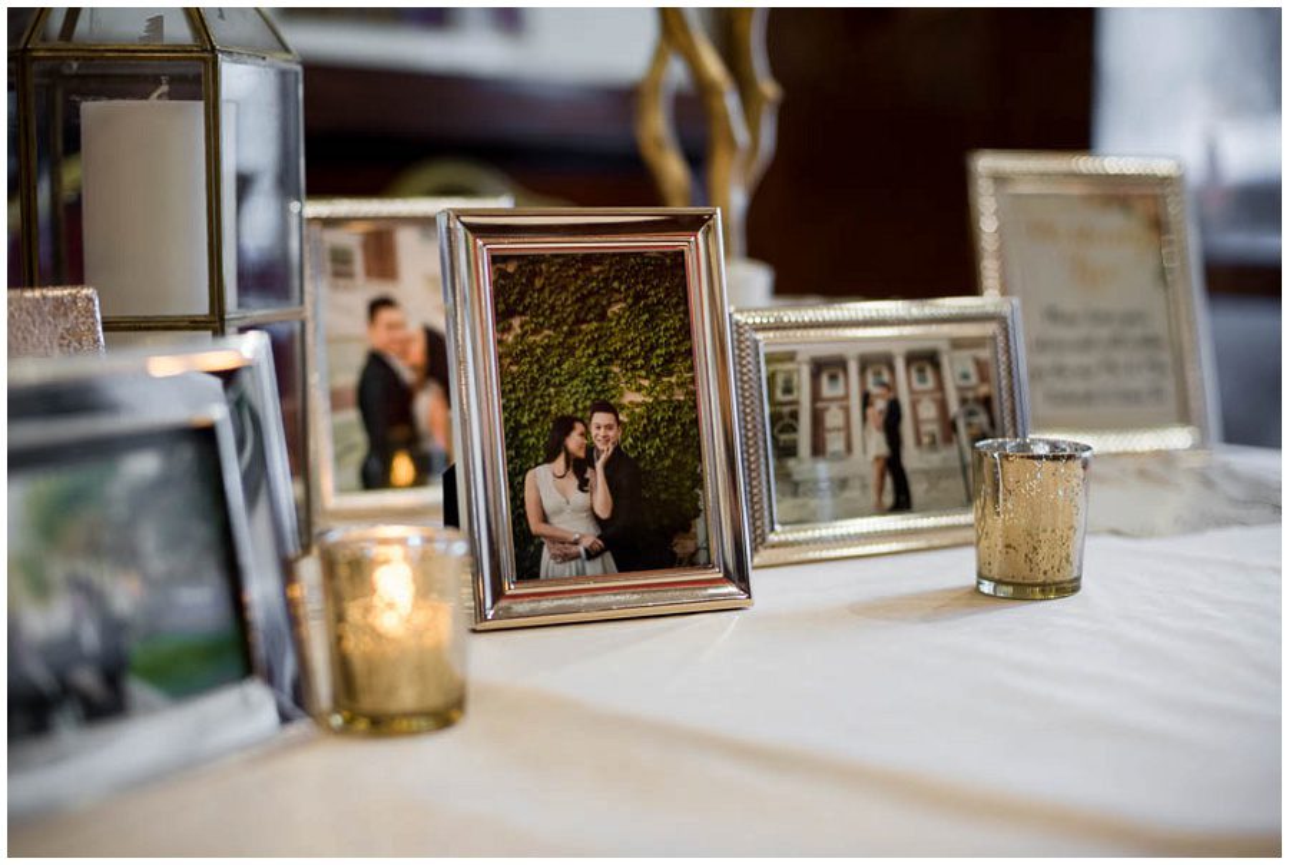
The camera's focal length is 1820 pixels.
more remote of the framed photograph of couple located at (595,414) and the small framed photo located at (132,602) ... The framed photograph of couple.
estimated depth of the gold mercury glass votive located at (396,627) ... 682 mm.
closer to camera (pixel (1093,354) vs the metal lantern) ... The metal lantern.
more distant of pixel (894,345) / pixel (622,743) ... Pixel (894,345).
depth to pixel (693,728) ... 693 mm.
distance from the framed photograph of couple located at (595,414) to the small framed photo located at (132,602) ... 249 mm.
